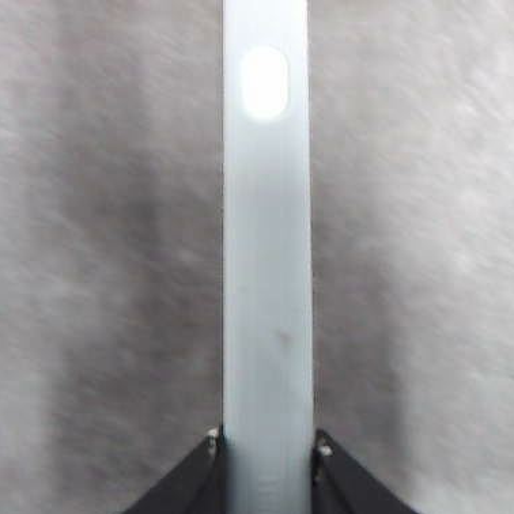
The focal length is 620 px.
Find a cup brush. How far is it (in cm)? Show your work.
Pixel: (268, 341)
Edges: (223, 326), (312, 326)
Size in the image = 312 − 223 = 89 px
Actual size ≈ 1.7 cm
Depth = focal length × actual size / size in the image = 620 × 1.7 / 89 = 11.8 cm
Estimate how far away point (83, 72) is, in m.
0.179
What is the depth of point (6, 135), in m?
0.171
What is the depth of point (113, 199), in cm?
17.2
